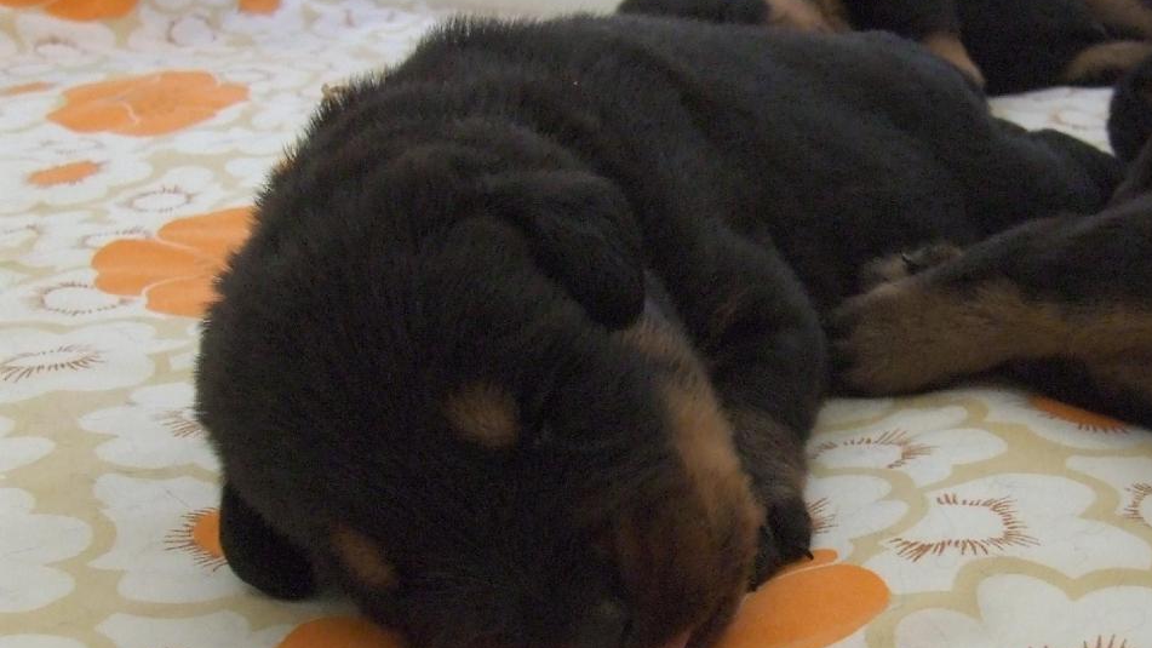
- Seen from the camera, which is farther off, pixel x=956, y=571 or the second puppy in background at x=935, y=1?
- the second puppy in background at x=935, y=1
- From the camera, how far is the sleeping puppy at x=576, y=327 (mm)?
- 304 millimeters
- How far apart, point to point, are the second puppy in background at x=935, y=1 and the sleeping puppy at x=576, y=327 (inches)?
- 20.5 inches
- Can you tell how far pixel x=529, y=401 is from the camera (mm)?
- 293 millimeters
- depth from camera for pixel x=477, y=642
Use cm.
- 28.3 centimeters
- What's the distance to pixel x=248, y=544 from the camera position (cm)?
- 31.3 centimeters
